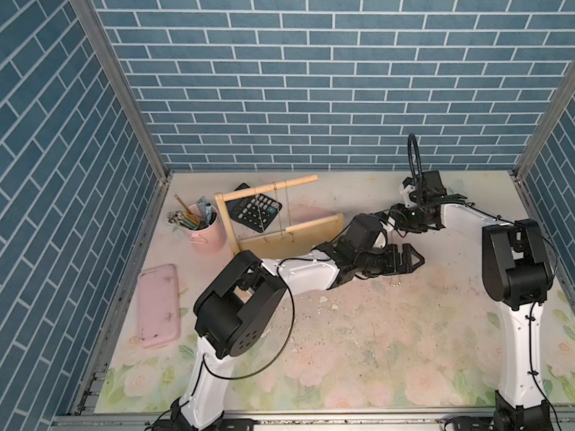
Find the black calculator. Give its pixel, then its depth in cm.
(256, 213), 109.6 cm
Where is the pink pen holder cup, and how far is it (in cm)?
(211, 239), 98.1 cm
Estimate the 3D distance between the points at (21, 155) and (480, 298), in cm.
104.4
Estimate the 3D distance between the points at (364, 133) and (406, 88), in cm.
18.8
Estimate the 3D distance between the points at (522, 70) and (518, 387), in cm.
77.9
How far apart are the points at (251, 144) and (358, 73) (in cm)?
41.0
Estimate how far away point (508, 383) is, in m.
0.671
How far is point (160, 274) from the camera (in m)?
0.965
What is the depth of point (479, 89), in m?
1.037
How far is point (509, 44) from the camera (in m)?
0.942
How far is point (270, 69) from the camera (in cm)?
98.8
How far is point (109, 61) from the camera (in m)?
0.940
